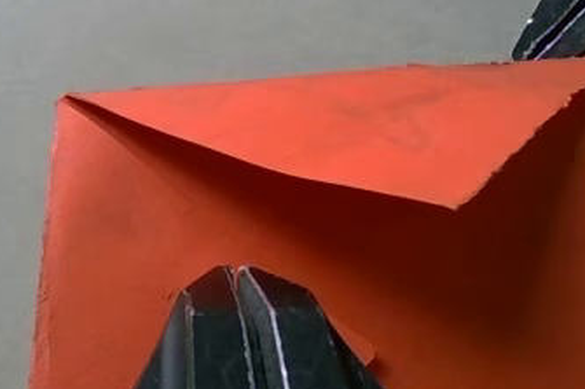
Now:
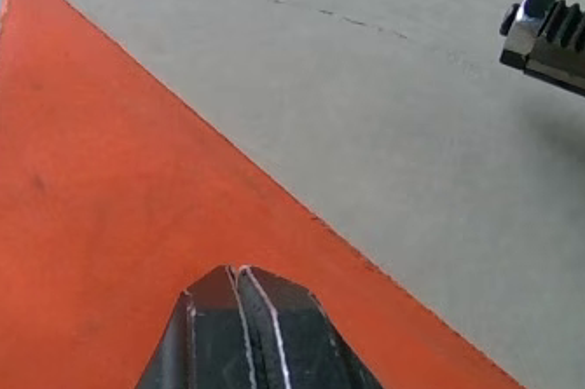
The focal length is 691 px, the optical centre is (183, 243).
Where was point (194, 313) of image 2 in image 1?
on the gripper
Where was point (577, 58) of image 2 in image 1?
moved
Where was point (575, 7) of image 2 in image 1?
moved
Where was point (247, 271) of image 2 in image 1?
on the gripper
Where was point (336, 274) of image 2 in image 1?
out of view
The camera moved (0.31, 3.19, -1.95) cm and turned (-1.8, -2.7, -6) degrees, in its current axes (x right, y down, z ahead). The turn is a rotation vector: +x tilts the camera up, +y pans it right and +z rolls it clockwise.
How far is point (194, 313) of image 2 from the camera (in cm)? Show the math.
Match in image 1: it moves with the camera, so can't triangulate
Estimated depth ≈ 7.8 cm
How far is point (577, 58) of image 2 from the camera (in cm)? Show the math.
Match in image 1: it moved, so can't triangulate
Estimated depth ≈ 12.2 cm
